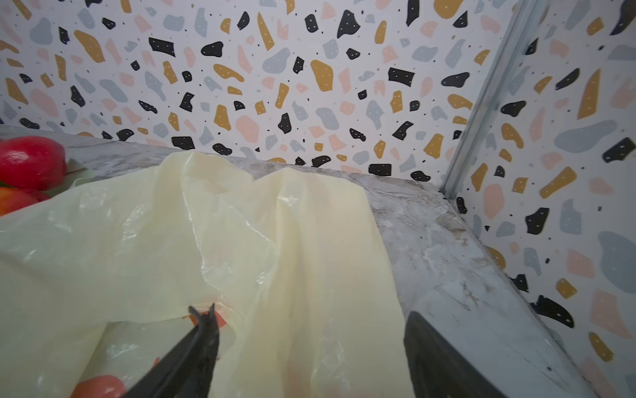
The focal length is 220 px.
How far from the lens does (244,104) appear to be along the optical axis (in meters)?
0.507

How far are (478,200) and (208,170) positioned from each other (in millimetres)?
508

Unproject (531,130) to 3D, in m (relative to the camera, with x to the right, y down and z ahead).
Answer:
(0.360, -0.103, 0.366)

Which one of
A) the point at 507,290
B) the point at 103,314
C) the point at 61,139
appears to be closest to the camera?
the point at 103,314

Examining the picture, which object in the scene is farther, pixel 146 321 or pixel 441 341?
pixel 146 321

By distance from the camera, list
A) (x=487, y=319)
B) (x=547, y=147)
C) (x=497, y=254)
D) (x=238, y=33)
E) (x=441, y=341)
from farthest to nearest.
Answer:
(x=238, y=33), (x=497, y=254), (x=547, y=147), (x=487, y=319), (x=441, y=341)

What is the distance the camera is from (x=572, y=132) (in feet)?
1.009

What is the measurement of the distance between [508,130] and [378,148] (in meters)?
0.238

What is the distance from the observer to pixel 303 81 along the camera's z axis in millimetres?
475

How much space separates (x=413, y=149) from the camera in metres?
0.520

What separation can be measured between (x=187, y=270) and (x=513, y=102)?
57.6 centimetres

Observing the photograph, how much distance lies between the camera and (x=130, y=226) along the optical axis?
0.641 ft

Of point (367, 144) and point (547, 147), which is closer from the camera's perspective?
point (547, 147)

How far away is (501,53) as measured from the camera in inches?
16.27

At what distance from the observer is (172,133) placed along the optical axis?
0.553 metres

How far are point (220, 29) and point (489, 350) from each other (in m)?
0.623

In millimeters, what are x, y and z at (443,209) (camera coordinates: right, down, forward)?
(254, 21, 434)

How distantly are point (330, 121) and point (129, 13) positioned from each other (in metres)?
0.446

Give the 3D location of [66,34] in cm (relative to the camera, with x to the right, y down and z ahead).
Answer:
(-51.8, -31.7, 46.4)

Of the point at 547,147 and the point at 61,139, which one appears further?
the point at 61,139

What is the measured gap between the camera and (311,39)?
440mm

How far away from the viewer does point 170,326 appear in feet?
0.680
